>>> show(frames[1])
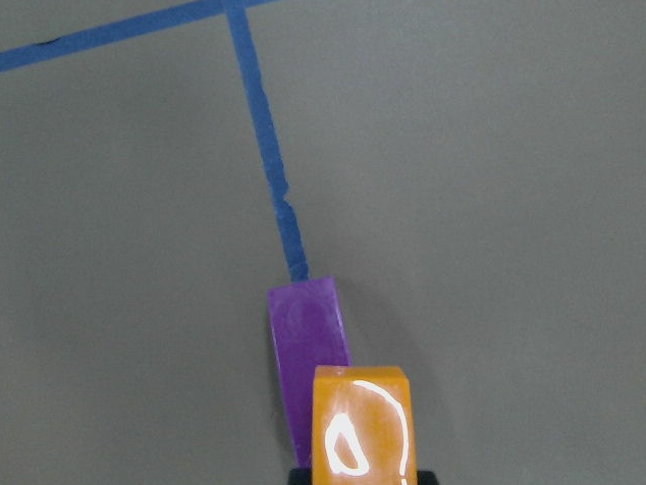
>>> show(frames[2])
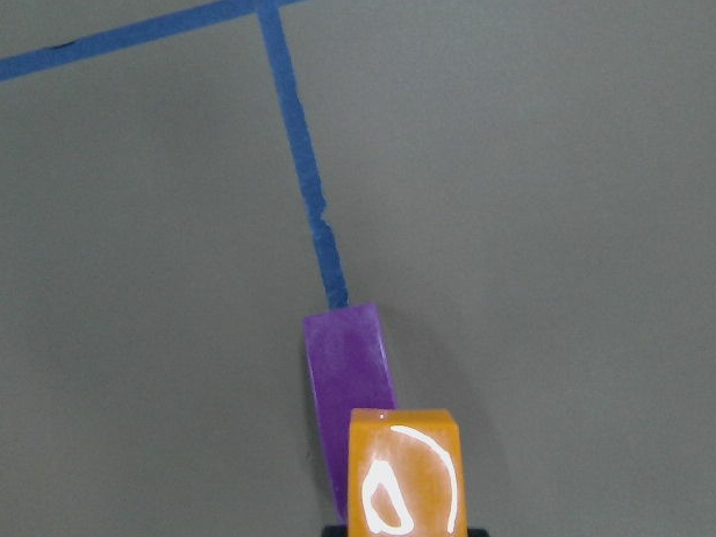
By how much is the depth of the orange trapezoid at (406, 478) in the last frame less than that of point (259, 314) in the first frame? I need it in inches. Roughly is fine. 3 inches
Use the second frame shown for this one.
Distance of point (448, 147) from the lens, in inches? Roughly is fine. about 10 inches
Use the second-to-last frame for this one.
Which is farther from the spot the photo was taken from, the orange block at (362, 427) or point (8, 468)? point (8, 468)
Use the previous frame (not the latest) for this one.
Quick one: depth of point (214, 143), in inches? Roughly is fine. about 9 inches
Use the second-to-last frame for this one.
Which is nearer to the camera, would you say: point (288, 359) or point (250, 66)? point (288, 359)
